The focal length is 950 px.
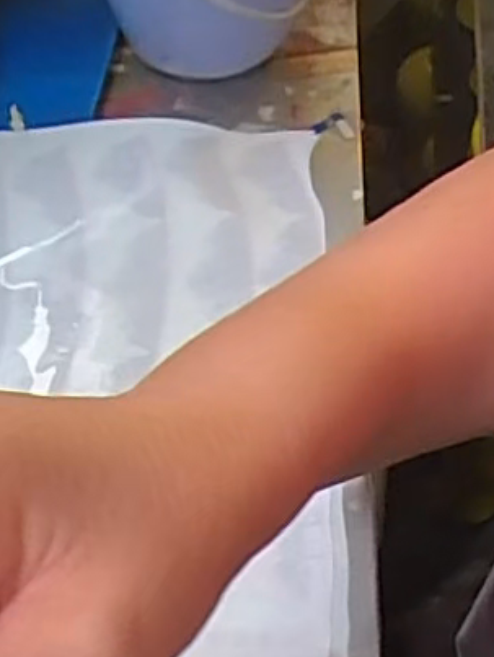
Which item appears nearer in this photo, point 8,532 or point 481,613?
point 8,532

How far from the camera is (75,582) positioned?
164 millimetres

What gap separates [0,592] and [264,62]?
1.671 ft

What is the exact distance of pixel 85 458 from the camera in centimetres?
17.3

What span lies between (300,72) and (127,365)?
0.790 feet

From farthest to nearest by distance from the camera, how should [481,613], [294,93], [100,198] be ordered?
[294,93], [100,198], [481,613]

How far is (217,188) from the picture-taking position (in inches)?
21.76

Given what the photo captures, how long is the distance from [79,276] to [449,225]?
10.48 inches

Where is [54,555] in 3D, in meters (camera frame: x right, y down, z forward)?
(-0.034, 0.040, 0.165)

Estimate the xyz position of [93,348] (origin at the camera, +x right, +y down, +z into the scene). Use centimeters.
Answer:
(-7.9, 1.1, 49.7)

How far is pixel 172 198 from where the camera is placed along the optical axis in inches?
21.74

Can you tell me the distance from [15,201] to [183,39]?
0.139 m

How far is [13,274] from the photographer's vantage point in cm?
52.8

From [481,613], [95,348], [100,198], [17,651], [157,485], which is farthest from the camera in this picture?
[100,198]

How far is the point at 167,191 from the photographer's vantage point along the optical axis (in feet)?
1.824

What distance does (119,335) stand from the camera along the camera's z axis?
0.505m

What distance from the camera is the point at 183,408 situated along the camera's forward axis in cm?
20.3

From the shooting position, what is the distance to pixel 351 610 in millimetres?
402

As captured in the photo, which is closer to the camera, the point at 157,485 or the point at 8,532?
the point at 8,532

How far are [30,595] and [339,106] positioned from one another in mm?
480

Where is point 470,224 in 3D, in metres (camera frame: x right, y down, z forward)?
(0.070, -0.032, 0.309)

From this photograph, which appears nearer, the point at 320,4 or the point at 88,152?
the point at 88,152

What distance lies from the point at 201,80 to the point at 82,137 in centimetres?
9.0
